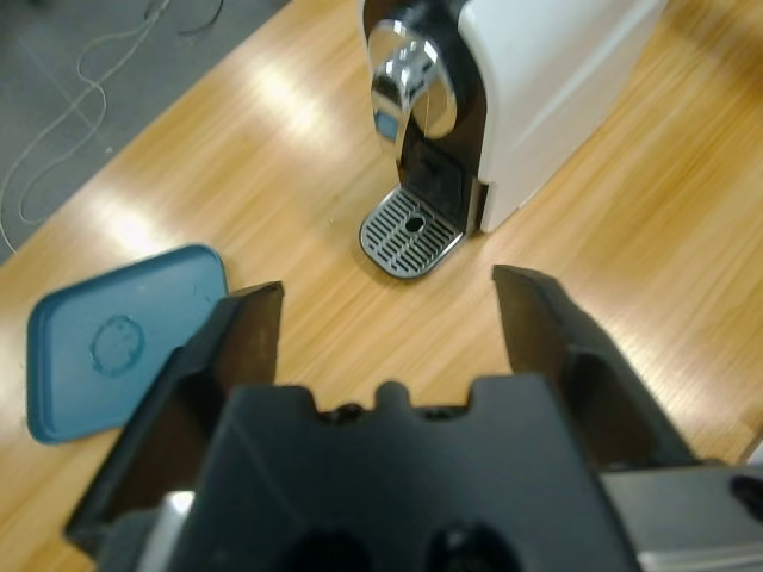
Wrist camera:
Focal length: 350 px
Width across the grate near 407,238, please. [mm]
83 millimeters
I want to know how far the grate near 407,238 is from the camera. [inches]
13.1 inches
